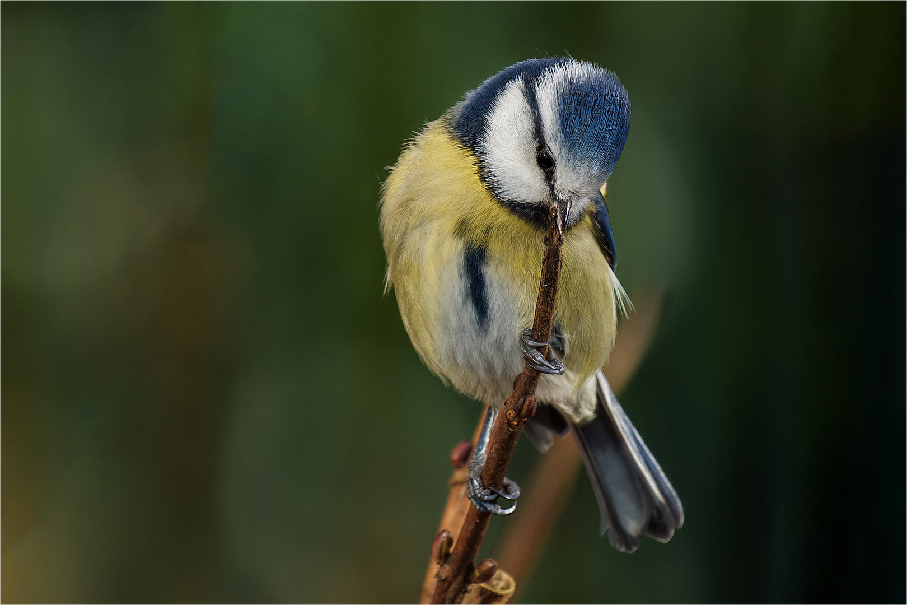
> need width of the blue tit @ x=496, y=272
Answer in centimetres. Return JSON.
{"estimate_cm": 4.3}
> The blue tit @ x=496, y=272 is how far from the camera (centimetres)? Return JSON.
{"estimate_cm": 15.0}
